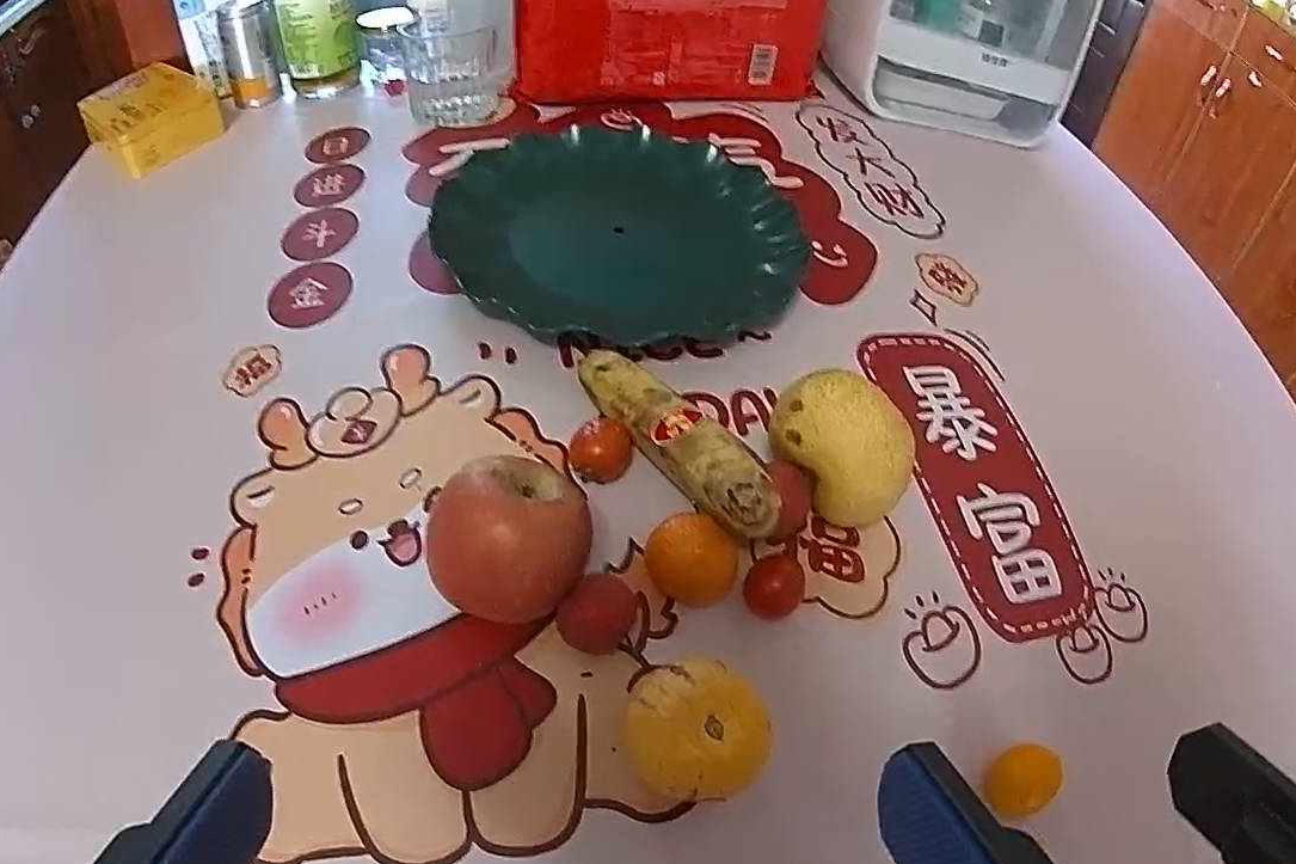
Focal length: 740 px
Q1. On a mirror-reversed display of this view, which side of the red apple would the small kumquat-like fruit seen at column 1024, row 779 show up on, right or left?
A1. left

Q2. Coming at the worn banana from the same side as the small kumquat-like fruit seen at column 1024, row 779: is that the left or right in the camera image?
A2. right

Q3. In a horizontally flipped, selfie-style version of this photo, is the yellow pear on the right or left?
A3. left

